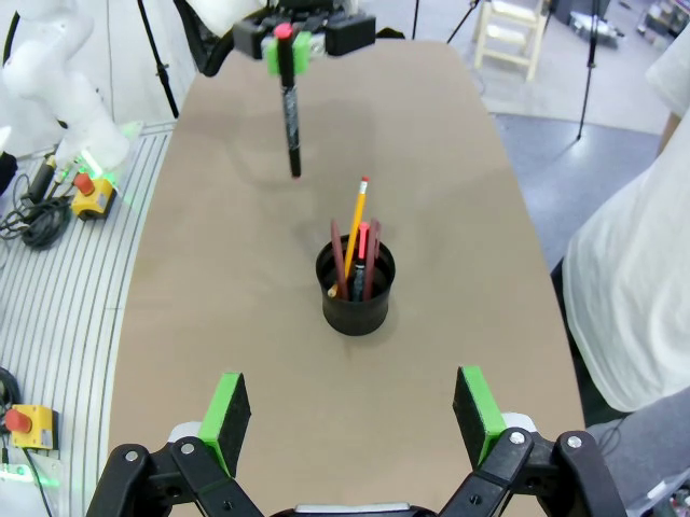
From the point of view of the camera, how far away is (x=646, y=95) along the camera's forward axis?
7.427 feet

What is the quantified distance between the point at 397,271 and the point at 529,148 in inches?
72.84

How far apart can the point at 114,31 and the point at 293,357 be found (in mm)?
1754

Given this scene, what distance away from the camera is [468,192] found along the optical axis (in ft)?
1.898

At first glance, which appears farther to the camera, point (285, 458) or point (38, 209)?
point (38, 209)

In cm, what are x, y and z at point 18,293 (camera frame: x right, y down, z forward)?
(-72.5, 5.0, 65.4)

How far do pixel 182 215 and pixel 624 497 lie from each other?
1.698 m

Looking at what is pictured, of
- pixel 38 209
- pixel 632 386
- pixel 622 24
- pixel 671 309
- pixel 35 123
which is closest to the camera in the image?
pixel 671 309

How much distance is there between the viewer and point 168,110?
179.2cm

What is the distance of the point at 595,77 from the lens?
2.313 m

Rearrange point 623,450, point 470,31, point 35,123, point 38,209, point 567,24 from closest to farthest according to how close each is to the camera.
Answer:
point 38,209, point 623,450, point 35,123, point 470,31, point 567,24

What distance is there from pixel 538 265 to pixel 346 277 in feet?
0.945

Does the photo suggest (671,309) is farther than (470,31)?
No

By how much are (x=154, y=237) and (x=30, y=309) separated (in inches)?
15.94

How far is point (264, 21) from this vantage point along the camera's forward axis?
30.8cm

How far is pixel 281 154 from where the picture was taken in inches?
24.61

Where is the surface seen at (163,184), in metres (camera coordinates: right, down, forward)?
(-0.307, -0.145, 0.603)

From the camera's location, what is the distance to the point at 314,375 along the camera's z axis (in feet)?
1.470

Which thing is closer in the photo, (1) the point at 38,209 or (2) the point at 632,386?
(2) the point at 632,386

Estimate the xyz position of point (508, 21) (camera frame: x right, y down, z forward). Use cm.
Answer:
(126.6, -194.4, 242.6)

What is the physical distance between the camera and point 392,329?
0.475 m

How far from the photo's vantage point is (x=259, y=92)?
718 millimetres

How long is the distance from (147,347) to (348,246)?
29.8 centimetres
